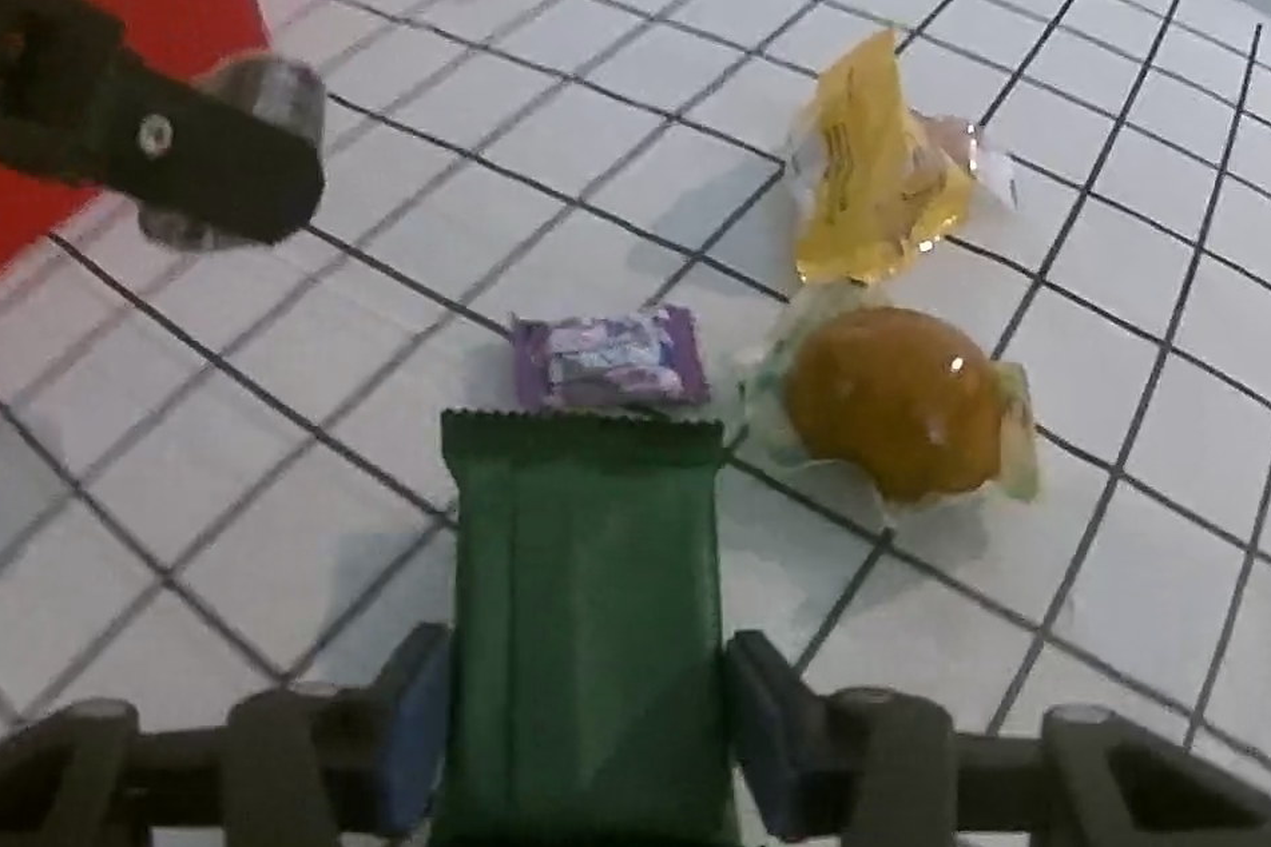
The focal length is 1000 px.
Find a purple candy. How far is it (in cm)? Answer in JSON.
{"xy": [611, 357], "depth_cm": 21.5}
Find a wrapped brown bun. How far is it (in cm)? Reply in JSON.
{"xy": [892, 417], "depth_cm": 18.7}
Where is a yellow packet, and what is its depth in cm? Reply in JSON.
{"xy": [865, 163], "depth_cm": 22.5}
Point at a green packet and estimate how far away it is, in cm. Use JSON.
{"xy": [591, 577], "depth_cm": 13.7}
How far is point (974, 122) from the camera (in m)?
0.283
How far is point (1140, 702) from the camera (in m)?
0.170
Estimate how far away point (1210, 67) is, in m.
0.307
